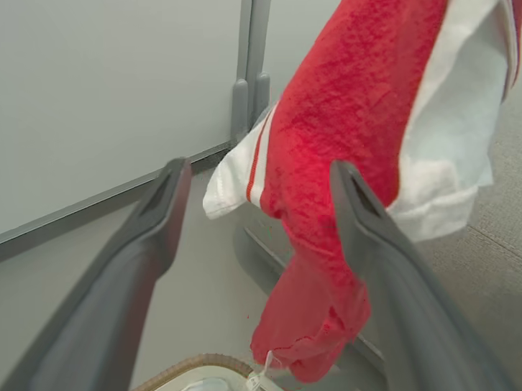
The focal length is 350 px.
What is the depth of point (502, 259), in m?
0.322
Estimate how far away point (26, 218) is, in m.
0.605
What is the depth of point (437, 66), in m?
0.128
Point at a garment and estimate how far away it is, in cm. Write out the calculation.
Pixel: (407, 74)
Edges: (309, 52), (490, 181)
Size in the image = √((490 - 309)² + (181 - 52)²) = 222 px
True size ≈ 9.7 cm
Depth = focal length × true size / size in the image = 350 × 9.7 / 222 = 15.3 cm
